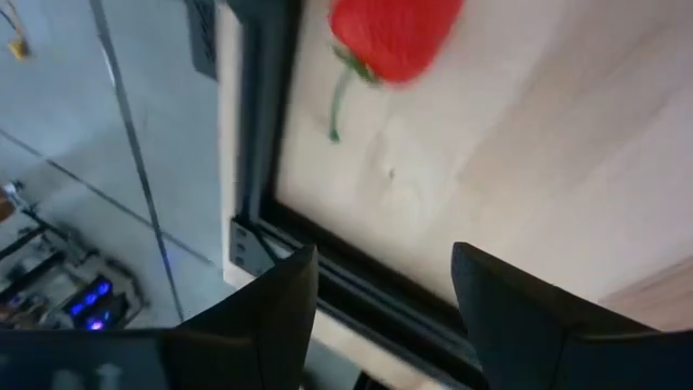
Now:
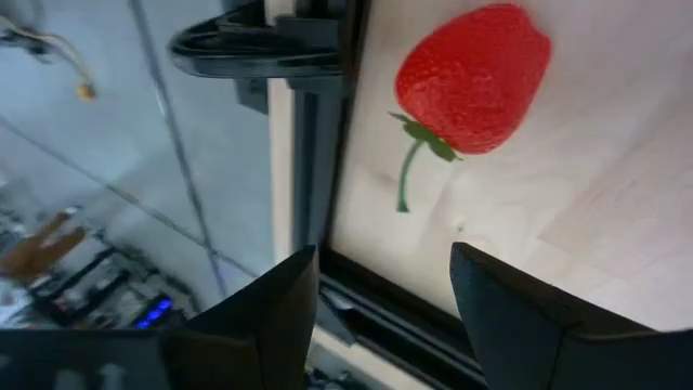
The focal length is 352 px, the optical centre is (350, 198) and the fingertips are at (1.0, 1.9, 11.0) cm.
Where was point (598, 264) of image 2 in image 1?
[500, 205]
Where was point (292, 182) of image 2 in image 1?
[237, 123]
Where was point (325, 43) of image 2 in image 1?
out of view
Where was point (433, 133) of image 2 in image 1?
[361, 60]
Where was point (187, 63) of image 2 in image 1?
out of view
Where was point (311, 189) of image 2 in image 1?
[255, 134]
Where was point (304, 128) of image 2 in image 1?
[249, 61]
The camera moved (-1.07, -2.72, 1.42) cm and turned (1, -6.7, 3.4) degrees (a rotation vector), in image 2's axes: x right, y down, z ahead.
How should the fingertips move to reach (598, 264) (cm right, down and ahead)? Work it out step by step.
Match in image 1: (500, 205)
Lens distortion: small
Without the rotation = (500, 205) rotated by (-1, 6.7, -3.4) degrees = (552, 201)
Parallax in y = 201 - 264 = -63 px
Pixels from centre = 201 - 198 = 3 px
Depth = (focal length * move down - pixels from centre * move ahead) / parallax = (352 * (-2.72) - 3 * 1.42) / (-63) = (-957.44 - 4.26) / (-63) = -961.7 / (-63) = 15.3 cm
Right of the camera = (x - centre x) * depth / focal length = (598 - 350) * 15.3 / 352 = 10.8 cm
Down from the camera = (y - centre y) * depth / focal length = (264 - 198) * 15.3 / 352 = 2.9 cm
Offset = (right, down, depth) - fingertips = (10.8, 2.9, 15.3) - (1.0, 1.9, 11.0) = (9.8, 1.0, 4.3) cm
Between the fingers? no
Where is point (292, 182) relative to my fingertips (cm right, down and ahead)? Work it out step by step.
Match in image 1: (237, 123)
Lens distortion: small
Without the rotation = (237, 123) rotated by (-1, 6.7, -3.4) degrees = (277, 137)
Parallax in y = 137 - 182 = -45 px
Pixels from centre = 137 - 198 = -61 px
Depth = (focal length * move down - pixels from centre * move ahead) / parallax = (352 * (-2.72) - (-61) * 1.42) / (-45) = (-957.44 - (-86.62)) / (-45) = -870.82 / (-45) = 19.4 cm
Right of the camera = (x - centre x) * depth / focal length = (292 - 350) * 19.4 / 352 = -3.2 cm
Down from the camera = (y - centre y) * depth / focal length = (182 - 198) * 19.4 / 352 = -0.9 cm
Offset = (right, down, depth) - fingertips = (-3.2, -0.9, 19.4) - (1.0, 1.9, 11.0) = (-4.2, -2.8, 8.4) cm
Between the fingers? no
